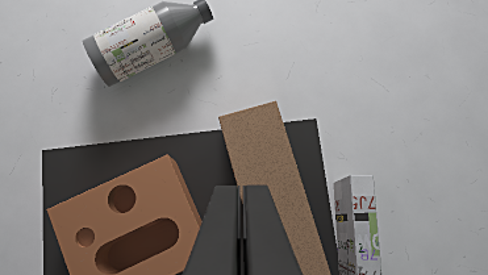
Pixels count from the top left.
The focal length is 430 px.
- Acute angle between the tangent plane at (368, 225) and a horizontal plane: 0 degrees
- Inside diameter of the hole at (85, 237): 21 millimetres
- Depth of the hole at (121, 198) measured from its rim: 21 millimetres
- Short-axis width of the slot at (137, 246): 34 millimetres
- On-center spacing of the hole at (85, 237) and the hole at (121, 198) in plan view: 55 millimetres
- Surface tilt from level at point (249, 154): 0 degrees
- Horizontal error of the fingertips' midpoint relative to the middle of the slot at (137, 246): 117 millimetres
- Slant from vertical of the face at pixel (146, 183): 90 degrees
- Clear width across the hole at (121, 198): 31 millimetres
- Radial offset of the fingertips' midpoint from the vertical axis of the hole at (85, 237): 171 millimetres
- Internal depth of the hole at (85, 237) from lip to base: 6 millimetres
